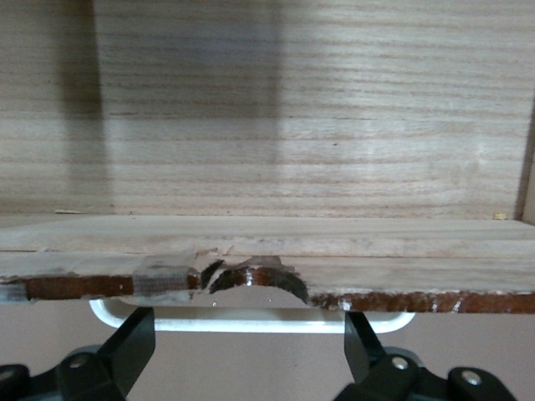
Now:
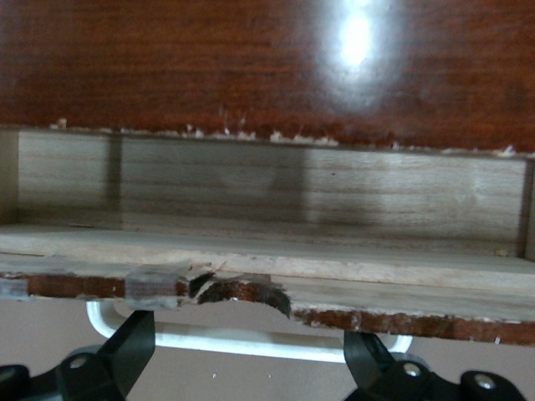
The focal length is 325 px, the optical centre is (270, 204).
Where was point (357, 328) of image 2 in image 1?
on the gripper
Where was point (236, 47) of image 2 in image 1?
out of view
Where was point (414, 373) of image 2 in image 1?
on the gripper
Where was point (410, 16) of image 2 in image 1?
out of view
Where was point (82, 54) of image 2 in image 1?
out of view
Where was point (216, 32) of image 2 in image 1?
out of view
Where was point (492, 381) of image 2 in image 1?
on the gripper
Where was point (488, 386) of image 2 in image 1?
on the gripper
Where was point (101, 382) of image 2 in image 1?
on the gripper
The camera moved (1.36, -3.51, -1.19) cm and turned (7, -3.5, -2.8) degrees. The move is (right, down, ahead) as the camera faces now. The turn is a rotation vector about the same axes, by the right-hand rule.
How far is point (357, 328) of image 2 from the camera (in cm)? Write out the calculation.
Same point in image 1: it moves with the camera, so can't triangulate
Depth by eye ~ 9.9 cm
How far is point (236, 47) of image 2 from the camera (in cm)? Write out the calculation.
Same point in image 1: out of view, so can't triangulate
Depth by eye ~ 10.0 cm
